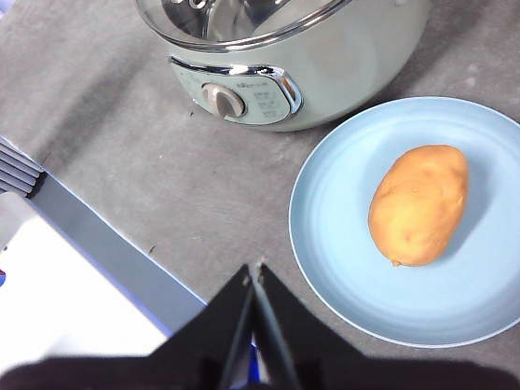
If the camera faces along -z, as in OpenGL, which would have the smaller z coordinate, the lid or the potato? the lid
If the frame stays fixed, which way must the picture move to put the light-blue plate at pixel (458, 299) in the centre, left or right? left
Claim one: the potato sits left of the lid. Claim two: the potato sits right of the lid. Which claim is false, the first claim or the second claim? the first claim
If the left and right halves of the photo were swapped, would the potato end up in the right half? no
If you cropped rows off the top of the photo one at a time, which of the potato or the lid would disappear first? the lid
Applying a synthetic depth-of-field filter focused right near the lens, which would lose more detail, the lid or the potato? the lid
